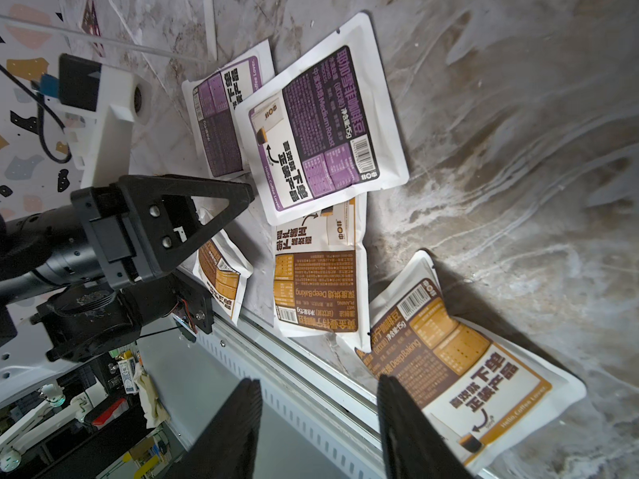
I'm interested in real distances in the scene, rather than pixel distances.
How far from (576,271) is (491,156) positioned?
0.07 meters

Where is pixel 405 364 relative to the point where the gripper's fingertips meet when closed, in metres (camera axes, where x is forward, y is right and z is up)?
(0.079, 0.055, -0.025)

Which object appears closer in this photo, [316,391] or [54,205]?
[316,391]

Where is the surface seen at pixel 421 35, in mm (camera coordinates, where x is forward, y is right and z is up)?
(146, 56, 104)

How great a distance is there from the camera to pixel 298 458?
35.4cm

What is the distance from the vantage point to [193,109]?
0.27 m

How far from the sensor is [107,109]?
183 millimetres

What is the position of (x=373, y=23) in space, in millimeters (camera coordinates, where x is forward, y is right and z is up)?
(159, 32, 120)

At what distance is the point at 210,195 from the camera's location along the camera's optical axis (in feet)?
0.68

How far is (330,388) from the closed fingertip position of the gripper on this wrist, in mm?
204

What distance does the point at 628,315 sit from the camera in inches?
5.00

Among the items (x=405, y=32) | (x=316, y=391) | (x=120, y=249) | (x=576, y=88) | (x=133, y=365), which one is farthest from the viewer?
(x=133, y=365)

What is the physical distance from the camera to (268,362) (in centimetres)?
33.6

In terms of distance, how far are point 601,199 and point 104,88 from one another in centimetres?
29.1

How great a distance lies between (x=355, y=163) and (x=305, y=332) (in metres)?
0.13

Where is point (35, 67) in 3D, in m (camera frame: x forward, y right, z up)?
(0.466, -0.495, 0.279)

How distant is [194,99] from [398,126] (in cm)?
20.8

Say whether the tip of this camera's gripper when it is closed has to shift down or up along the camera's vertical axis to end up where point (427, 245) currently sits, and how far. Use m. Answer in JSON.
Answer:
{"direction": "up", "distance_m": 0.047}

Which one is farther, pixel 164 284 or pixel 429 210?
pixel 164 284

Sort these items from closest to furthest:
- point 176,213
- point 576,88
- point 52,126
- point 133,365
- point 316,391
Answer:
1. point 576,88
2. point 176,213
3. point 316,391
4. point 52,126
5. point 133,365

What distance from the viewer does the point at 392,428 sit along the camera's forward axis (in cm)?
7.9

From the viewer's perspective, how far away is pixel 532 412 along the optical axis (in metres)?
0.15

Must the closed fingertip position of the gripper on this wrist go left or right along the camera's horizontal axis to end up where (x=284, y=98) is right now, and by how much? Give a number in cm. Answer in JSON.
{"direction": "left", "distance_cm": 2.6}

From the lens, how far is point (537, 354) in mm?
155

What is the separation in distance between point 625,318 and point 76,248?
32.0cm

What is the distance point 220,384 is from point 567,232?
0.48 meters

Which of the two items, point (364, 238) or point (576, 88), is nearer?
point (576, 88)
